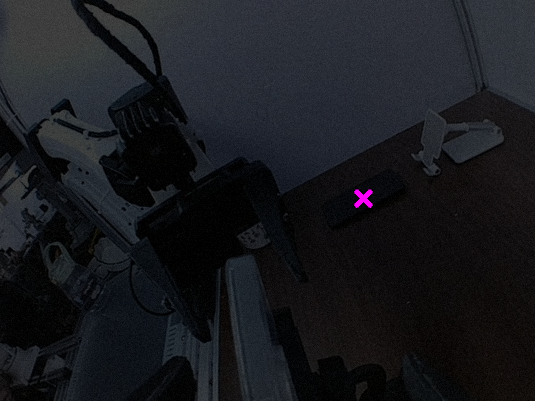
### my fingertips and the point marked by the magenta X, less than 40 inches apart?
Yes.

